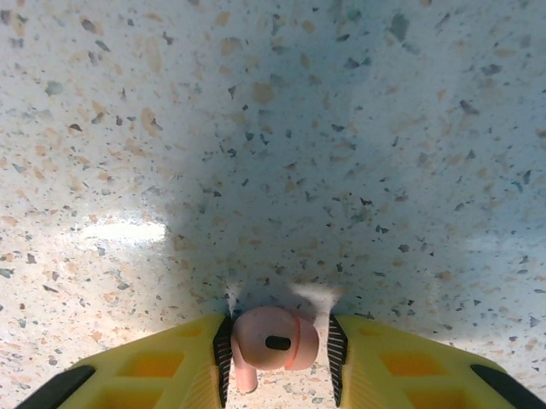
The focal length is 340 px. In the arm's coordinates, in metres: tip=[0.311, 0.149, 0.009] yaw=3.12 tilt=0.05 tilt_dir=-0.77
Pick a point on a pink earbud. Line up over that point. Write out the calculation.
Pink earbud: pixel (275, 339)
Where the gripper would land: (279, 331)
Error right in the picture: about -0.001 m
Error up in the picture: about 0.008 m, ignoring height (the point only appears below the landing spot because of the viewpoint)
Picture right, in the arm's axes = (cos(yaw), sin(yaw)) = (cos(3.12), sin(3.12)) = (-1.000, 0.022)
Picture up, in the arm's axes = (-sin(yaw), cos(yaw)) = (-0.022, -1.000)
Move = error right * picture right + error up * picture up = -0.001 * (-1.000, 0.022) + 0.008 * (-0.022, -1.000) = (0.001, -0.008) m
Target = tip + move = (0.311, 0.149) + (0.001, -0.008) = (0.312, 0.141) m
Distance to move = sqrt(0.001^2 + (-0.008)^2) = 0.008 m
Lined up already (within 0.02 m)? 0.008 < 0.02, so yes
